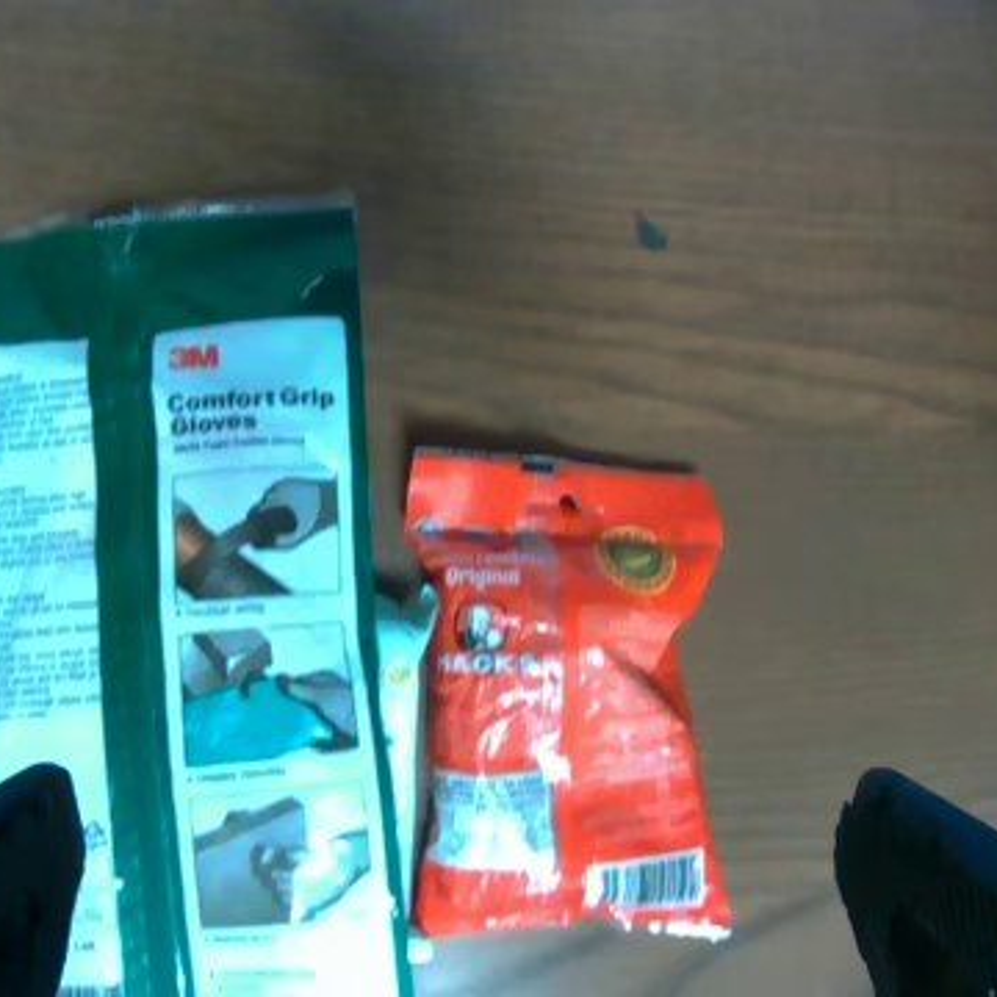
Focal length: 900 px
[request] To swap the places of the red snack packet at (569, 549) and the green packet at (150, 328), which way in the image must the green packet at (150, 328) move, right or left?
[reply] Right
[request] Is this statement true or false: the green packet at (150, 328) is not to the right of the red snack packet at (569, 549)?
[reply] True
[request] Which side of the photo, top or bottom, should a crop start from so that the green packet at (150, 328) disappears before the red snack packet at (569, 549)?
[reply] Top
